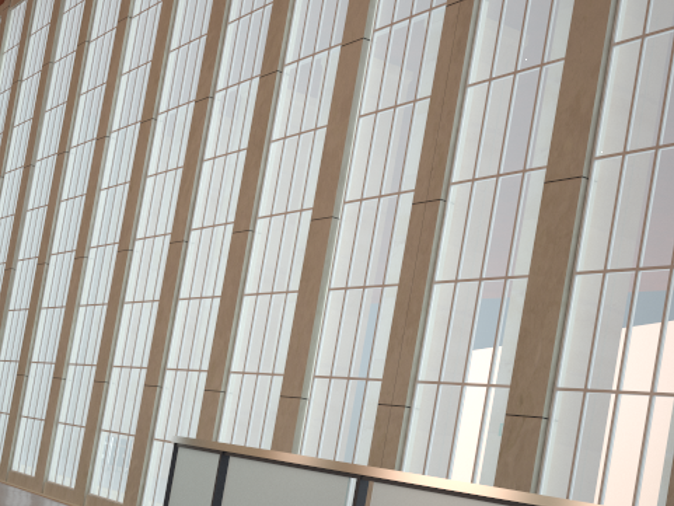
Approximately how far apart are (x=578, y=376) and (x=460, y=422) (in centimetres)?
255

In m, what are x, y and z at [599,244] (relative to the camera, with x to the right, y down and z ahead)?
(3.67, -0.09, 17.85)

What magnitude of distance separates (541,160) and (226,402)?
32.0 feet

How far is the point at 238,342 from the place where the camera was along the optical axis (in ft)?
86.0

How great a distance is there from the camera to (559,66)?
64.2ft

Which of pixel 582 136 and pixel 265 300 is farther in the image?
pixel 265 300

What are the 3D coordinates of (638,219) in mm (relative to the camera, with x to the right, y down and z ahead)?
(4076, -429, 17334)

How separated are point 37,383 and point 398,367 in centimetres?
1859

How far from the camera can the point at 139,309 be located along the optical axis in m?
31.1

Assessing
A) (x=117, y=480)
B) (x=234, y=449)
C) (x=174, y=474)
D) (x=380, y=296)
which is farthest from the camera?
(x=117, y=480)

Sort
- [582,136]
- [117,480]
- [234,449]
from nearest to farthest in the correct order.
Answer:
1. [234,449]
2. [582,136]
3. [117,480]

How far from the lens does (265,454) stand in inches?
453

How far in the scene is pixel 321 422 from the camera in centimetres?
2275

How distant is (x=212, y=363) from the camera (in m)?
26.7

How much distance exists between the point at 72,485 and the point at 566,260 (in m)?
18.6

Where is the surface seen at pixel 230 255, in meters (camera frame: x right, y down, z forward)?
(-2.33, 0.06, 27.17)

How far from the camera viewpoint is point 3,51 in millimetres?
47599

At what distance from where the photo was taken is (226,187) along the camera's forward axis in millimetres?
28475

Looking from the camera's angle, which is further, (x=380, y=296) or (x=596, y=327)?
(x=380, y=296)

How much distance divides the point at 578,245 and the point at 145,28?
65.7 feet

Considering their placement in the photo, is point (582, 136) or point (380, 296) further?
point (380, 296)

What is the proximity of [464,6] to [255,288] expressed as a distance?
7542 millimetres

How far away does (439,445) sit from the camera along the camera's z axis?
64.6ft
